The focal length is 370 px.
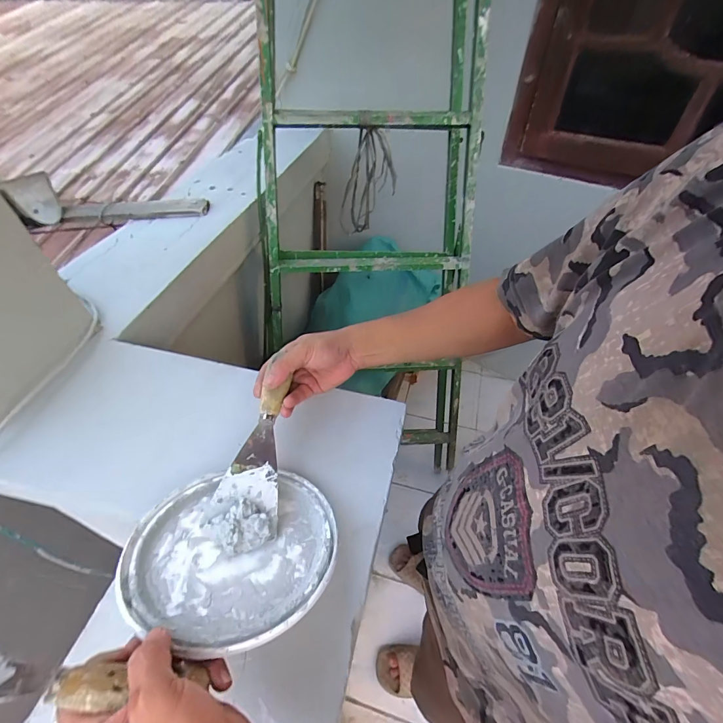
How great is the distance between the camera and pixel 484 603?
270 mm

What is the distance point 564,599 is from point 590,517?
0.05 m

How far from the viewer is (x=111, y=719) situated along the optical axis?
0.684 ft

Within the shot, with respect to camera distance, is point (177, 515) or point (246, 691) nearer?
point (246, 691)

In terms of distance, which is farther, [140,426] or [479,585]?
[140,426]

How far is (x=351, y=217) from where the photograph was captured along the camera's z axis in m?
1.02

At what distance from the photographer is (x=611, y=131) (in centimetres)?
108.9

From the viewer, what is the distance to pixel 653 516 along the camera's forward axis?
0.16 metres

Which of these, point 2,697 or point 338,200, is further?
point 338,200

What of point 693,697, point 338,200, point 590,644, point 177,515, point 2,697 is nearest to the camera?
point 693,697

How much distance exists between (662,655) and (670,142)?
4.034 ft

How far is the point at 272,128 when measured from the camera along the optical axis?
72.8 cm

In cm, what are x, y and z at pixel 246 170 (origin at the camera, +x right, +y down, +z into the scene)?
(-32.5, -54.1, 104.2)

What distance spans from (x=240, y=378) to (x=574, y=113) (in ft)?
3.96

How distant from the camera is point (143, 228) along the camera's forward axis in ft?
2.53

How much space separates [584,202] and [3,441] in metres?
1.71

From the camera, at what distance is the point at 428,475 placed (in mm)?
1345

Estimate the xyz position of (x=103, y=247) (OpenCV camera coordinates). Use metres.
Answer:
(-0.515, -0.228, 0.735)

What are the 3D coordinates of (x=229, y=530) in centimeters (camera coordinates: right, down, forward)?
(-11.6, 14.8, 32.3)

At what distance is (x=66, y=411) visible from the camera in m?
0.47

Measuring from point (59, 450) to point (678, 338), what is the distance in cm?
62.3

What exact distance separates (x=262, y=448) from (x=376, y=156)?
28.26 inches

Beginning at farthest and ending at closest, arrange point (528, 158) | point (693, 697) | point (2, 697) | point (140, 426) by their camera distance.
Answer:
point (528, 158) → point (140, 426) → point (2, 697) → point (693, 697)
